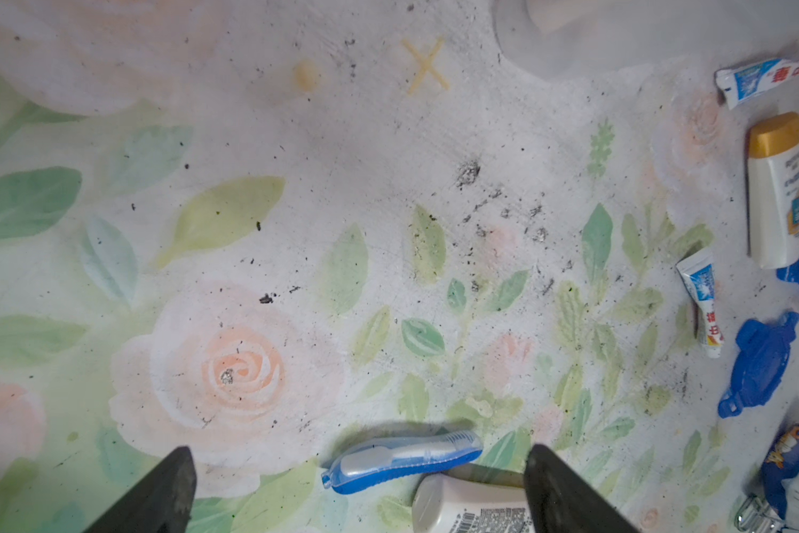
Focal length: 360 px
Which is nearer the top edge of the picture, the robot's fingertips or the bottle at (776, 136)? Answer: The bottle at (776, 136) is nearer the top of the picture than the robot's fingertips.
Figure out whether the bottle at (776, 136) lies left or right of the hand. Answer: Right.
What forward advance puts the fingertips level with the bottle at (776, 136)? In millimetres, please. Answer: 227 mm along the approach axis.
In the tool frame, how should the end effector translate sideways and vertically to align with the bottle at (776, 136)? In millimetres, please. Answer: You'd move 320 mm to the right and 46 mm up.
